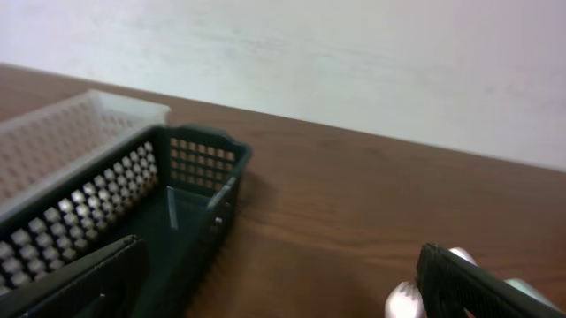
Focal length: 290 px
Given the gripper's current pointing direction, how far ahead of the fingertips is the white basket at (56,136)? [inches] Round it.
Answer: ~10 in
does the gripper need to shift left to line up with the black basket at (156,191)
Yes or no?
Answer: Yes
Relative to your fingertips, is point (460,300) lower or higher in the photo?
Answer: Lower
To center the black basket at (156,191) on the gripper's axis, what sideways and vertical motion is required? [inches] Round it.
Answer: Left 6 in and down 5 in
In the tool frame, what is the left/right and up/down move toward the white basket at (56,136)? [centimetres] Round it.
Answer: Left 27 cm and down 5 cm
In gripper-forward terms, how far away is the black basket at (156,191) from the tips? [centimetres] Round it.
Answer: ~23 cm
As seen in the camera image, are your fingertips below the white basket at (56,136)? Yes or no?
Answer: Yes
